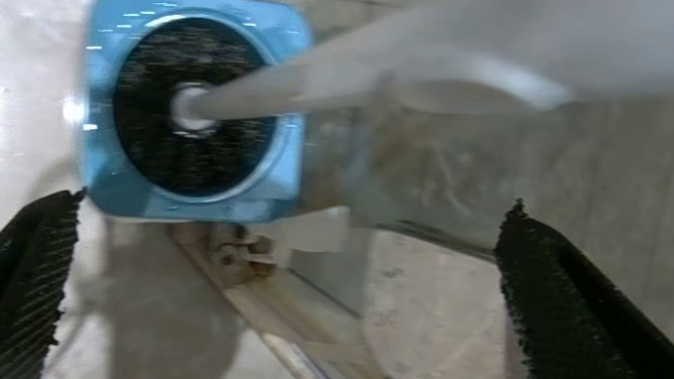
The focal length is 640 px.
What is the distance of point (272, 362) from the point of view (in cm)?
49.1

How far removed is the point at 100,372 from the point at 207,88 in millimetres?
271

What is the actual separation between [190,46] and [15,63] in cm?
18.8

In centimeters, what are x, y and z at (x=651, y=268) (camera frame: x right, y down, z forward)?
(26.3, 6.9, 58.7)

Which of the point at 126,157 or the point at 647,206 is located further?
the point at 647,206

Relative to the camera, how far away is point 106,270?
1.441 ft

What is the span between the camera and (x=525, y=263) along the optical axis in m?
0.116

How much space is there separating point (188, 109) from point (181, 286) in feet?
0.732

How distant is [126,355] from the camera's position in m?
0.447

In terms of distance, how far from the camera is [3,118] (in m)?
0.393

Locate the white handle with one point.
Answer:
(343, 79)

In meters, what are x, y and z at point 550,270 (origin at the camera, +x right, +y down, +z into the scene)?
(0.034, 0.013, 0.109)

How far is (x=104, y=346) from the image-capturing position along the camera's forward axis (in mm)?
441

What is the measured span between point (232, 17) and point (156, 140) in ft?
0.208

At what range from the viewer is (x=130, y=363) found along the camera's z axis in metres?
0.449

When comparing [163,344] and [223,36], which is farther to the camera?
[163,344]

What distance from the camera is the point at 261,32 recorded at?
0.289m

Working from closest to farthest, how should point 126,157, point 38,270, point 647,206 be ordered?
point 38,270 → point 126,157 → point 647,206

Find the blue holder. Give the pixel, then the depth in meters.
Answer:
(105, 164), 0.262 meters
